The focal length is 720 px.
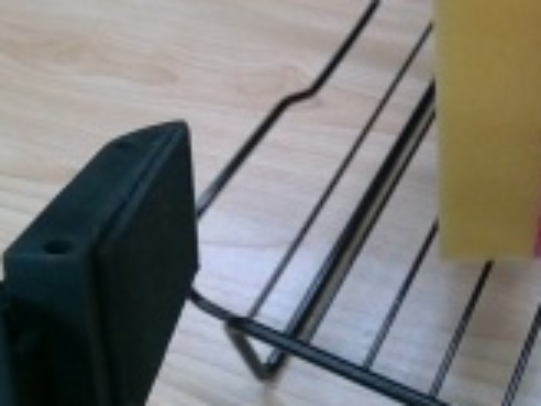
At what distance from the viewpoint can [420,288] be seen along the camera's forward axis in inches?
9.11

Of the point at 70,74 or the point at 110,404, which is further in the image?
the point at 70,74

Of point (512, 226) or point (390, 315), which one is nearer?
point (512, 226)

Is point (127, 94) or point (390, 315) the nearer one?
point (390, 315)

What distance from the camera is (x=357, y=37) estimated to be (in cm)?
30.5

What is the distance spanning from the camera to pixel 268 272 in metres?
0.25

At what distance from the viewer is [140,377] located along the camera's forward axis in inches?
3.34

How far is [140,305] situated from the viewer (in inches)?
3.32

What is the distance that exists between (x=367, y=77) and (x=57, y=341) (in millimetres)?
233

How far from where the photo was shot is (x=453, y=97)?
14.4cm

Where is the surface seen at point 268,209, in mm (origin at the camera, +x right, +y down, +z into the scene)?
(0, 2, 263)

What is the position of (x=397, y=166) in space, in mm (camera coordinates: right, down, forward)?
(47, -14, 262)

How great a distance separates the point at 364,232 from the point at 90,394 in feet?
0.59

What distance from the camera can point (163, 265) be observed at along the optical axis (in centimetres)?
9.1

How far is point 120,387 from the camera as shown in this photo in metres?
0.08

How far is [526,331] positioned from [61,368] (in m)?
0.17

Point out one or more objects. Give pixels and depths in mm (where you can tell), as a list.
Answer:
- yellow sponge (496,1): 122 mm
- black wire rack (516,404)

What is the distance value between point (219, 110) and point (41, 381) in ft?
0.75
